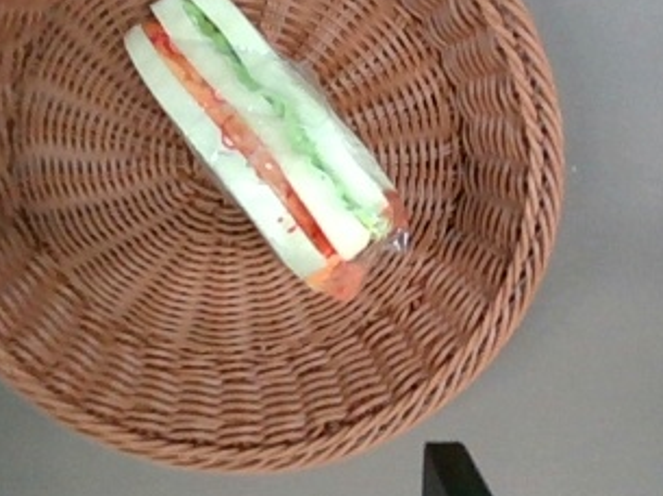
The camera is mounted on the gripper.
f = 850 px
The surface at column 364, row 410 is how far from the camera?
41.3 cm
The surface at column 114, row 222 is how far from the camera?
41.4 cm
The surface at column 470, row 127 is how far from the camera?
39.4 cm
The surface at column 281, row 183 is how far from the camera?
30.1 cm
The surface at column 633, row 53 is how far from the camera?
39.9 cm
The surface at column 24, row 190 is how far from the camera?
41.0 cm
